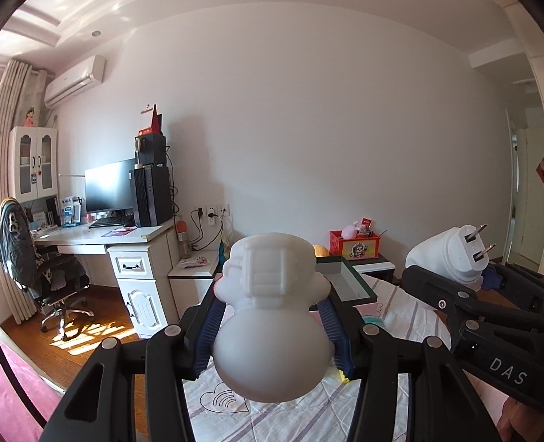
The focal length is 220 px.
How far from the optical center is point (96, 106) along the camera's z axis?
4.429ft

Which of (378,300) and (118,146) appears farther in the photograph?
(118,146)

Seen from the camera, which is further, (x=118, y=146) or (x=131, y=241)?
(x=118, y=146)

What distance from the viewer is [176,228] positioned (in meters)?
1.45

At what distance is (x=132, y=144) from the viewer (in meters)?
1.45

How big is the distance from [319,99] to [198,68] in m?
0.95

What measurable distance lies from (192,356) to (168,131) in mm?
1726

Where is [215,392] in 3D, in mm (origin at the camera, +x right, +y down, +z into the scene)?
(-81, 244, 244)

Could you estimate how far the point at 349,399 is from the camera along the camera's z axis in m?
0.22

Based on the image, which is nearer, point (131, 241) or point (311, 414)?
point (311, 414)

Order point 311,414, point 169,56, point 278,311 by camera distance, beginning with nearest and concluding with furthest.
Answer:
point 278,311 < point 311,414 < point 169,56

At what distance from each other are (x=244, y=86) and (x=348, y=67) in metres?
0.84

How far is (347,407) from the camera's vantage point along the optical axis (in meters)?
0.21

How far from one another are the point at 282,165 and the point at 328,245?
68.1 centimetres

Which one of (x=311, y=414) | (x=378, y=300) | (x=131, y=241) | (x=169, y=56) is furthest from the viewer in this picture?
(x=169, y=56)

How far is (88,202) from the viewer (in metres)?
1.34

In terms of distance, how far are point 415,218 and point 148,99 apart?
2401mm

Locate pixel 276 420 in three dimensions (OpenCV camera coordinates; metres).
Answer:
(0.006, 0.250, 0.198)

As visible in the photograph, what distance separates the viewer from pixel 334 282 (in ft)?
1.86

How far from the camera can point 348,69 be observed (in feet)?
4.62

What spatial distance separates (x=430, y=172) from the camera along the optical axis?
1.58 m

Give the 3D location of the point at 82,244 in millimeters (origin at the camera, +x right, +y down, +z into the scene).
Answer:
(-1167, 130, 1014)

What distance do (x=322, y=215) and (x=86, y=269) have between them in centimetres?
230.9
